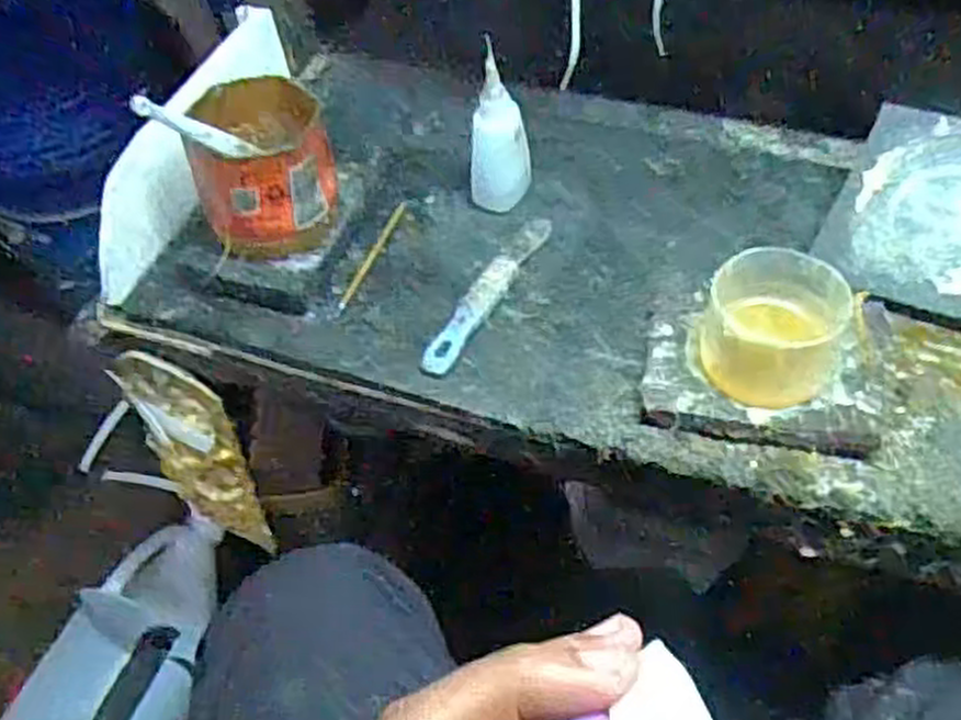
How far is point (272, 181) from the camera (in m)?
0.487
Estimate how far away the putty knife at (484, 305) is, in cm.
51.5
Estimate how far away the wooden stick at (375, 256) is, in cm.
54.5
